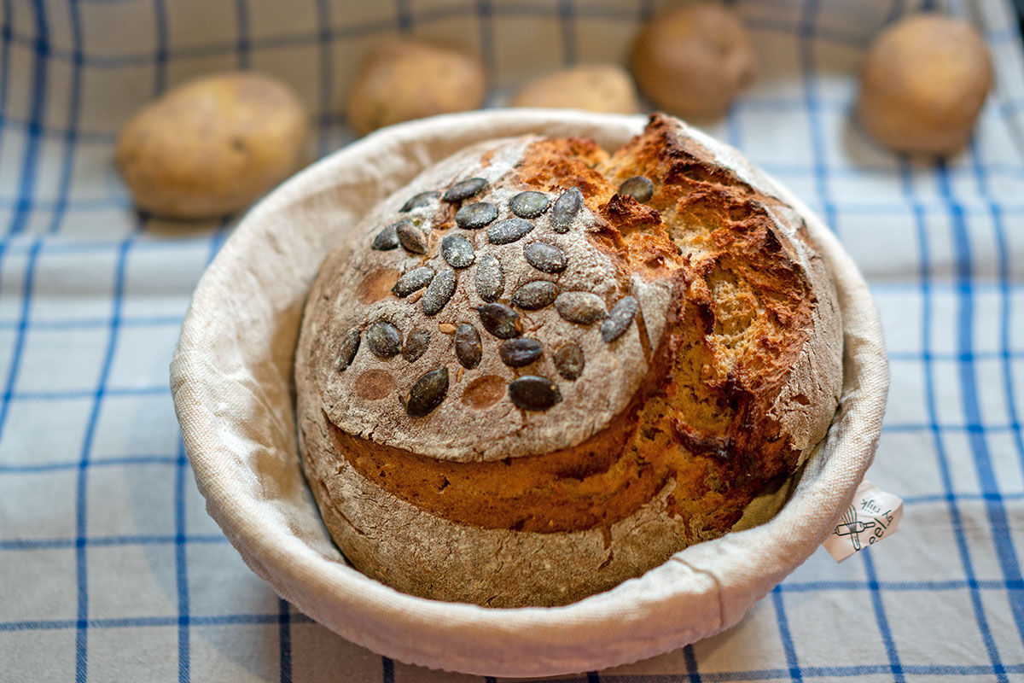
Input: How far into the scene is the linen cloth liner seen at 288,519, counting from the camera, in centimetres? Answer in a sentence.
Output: Relative to the camera, the linen cloth liner seen at 288,519 sits at a depth of 38.6 cm.
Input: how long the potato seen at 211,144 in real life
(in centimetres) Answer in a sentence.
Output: The true length of the potato seen at 211,144, not its pixel size, is 9.3 cm.
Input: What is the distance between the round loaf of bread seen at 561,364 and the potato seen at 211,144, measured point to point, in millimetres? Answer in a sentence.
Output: The potato seen at 211,144 lies at a distance from the round loaf of bread seen at 561,364 of about 273 mm.
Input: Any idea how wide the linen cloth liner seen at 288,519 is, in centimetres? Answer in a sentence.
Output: The width of the linen cloth liner seen at 288,519 is 21.9 cm.
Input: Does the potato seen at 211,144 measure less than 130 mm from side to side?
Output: yes
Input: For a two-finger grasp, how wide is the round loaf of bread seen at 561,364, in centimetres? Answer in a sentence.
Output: From the image, the width of the round loaf of bread seen at 561,364 is estimated at 17.9 cm.
